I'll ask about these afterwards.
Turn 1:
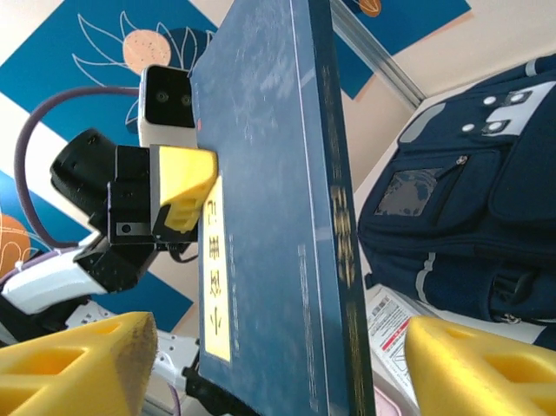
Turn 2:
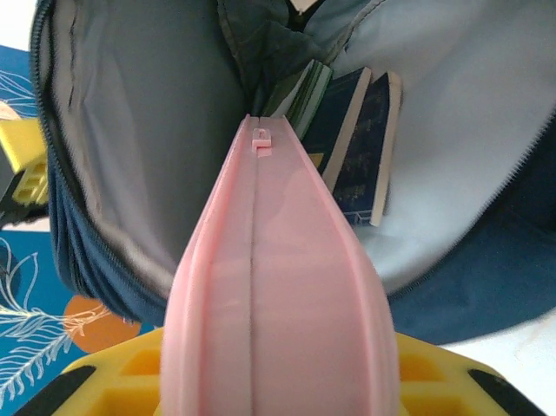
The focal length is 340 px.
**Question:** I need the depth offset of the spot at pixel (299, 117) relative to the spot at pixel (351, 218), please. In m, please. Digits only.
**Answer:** 0.076

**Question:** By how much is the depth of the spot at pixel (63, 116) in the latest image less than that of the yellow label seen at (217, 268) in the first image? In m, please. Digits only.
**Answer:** 0.035

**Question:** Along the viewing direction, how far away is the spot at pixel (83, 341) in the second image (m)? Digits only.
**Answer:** 0.729

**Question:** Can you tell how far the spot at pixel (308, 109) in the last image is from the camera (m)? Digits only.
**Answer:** 0.345

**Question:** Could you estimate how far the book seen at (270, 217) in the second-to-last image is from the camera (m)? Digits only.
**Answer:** 0.131

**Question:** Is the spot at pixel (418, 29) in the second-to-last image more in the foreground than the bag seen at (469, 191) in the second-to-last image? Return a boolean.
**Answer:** False

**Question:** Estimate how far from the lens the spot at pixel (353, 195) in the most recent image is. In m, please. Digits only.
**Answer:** 0.275

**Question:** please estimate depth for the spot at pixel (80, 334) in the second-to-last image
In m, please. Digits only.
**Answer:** 0.077

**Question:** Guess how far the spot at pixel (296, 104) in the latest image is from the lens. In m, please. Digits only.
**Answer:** 0.352

